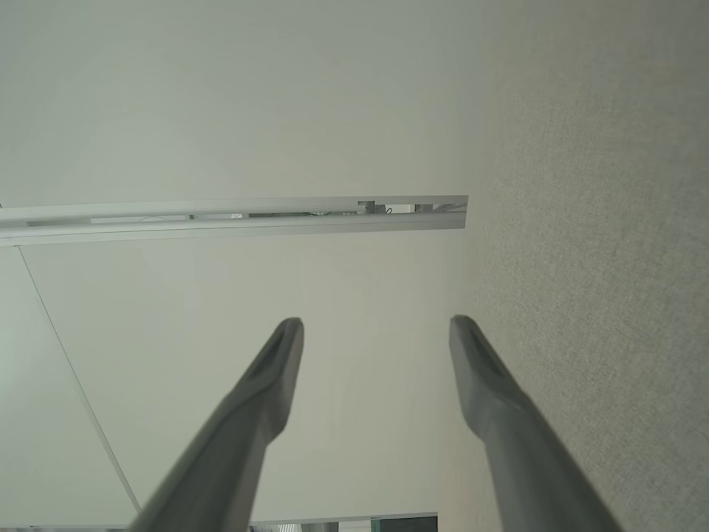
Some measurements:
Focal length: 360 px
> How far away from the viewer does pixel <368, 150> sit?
Somewhere near 74.1 cm.
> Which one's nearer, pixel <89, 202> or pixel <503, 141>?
Pixel <503, 141> is in front.
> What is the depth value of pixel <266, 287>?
The depth is 82.7 cm.
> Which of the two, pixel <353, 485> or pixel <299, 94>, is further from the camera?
Looks like pixel <353, 485>.
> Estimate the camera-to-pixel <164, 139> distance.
The camera is 73.9 cm from pixel <164, 139>.
